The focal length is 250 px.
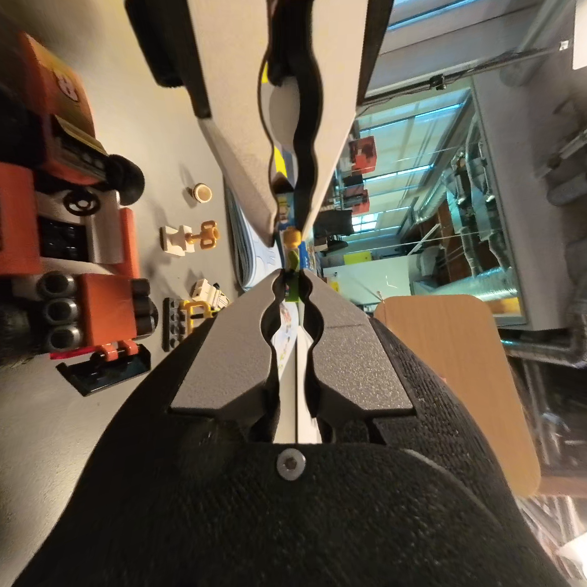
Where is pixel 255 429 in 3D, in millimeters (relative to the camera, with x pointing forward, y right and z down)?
(222, -34, 122)

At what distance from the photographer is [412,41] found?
2744 millimetres

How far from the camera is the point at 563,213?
2.39 m

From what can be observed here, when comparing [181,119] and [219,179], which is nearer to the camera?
[181,119]

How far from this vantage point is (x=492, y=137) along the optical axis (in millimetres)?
2636

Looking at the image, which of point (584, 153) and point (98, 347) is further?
point (584, 153)

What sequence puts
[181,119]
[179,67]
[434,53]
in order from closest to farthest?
[179,67] < [181,119] < [434,53]

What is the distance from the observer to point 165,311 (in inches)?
5.74

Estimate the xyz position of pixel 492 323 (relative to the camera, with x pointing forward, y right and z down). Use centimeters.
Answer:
(47.8, 38.7, 5.8)

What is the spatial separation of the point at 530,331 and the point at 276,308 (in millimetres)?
3774

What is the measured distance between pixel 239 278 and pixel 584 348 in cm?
316.5

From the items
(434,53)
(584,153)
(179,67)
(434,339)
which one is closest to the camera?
(179,67)

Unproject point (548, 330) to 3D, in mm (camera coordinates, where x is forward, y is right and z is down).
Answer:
(2565, 2651, 384)

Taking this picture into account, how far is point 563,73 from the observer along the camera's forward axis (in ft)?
8.03

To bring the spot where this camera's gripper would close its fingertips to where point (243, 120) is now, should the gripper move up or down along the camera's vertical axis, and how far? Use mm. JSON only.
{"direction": "up", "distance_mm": 50}

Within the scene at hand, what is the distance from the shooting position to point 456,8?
98.07 inches

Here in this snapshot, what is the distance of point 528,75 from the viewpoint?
2458 mm

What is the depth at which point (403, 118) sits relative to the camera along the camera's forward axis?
389.9 cm

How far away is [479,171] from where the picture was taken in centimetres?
332.4

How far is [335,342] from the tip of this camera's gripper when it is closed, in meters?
0.08

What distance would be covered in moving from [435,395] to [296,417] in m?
0.37

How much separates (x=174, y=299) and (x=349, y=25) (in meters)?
0.15

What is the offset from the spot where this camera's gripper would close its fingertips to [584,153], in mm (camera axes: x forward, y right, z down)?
(2018, 2563, -1225)

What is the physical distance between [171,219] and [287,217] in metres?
0.24

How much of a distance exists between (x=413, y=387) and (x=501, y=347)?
0.54m

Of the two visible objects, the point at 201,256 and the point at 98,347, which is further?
the point at 201,256

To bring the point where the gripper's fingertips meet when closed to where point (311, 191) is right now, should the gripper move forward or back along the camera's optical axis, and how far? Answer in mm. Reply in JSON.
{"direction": "back", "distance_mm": 35}
